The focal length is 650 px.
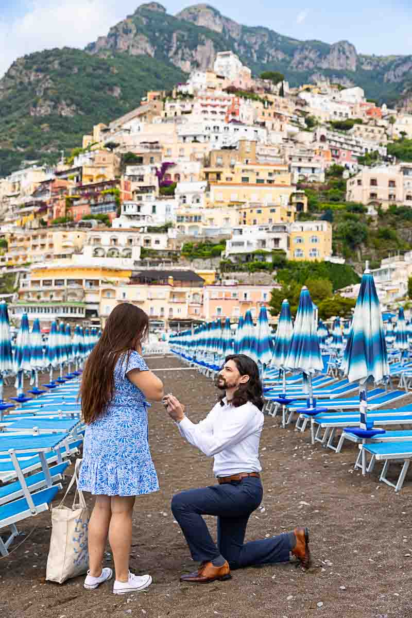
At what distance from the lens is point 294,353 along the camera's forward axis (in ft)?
37.5

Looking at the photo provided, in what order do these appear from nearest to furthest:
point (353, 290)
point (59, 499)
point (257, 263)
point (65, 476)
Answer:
point (59, 499)
point (65, 476)
point (353, 290)
point (257, 263)

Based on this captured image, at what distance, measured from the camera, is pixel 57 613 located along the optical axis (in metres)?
3.91

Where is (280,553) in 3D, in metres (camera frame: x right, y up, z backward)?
(0.52, -1.69, -4.53)

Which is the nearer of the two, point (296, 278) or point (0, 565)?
point (0, 565)

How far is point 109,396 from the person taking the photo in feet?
13.9

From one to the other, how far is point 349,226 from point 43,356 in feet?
214

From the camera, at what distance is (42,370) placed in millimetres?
25734

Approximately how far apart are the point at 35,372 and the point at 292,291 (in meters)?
40.7

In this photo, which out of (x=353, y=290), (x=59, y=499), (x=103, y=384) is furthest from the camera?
(x=353, y=290)

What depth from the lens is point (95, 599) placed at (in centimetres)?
408

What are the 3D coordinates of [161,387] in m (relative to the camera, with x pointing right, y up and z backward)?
(-0.29, -0.51, -4.27)

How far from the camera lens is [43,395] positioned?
42.7ft

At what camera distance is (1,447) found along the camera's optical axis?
575 centimetres

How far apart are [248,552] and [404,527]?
159 cm

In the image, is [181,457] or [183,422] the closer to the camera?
[183,422]

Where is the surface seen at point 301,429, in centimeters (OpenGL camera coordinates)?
(164, -208, -1128)

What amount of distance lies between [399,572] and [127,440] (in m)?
2.00

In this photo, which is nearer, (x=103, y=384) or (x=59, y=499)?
(x=103, y=384)

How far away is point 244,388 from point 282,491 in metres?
2.73

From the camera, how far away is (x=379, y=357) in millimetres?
7801

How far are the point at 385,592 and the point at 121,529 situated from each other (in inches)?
66.0

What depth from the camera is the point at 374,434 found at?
7.18 metres
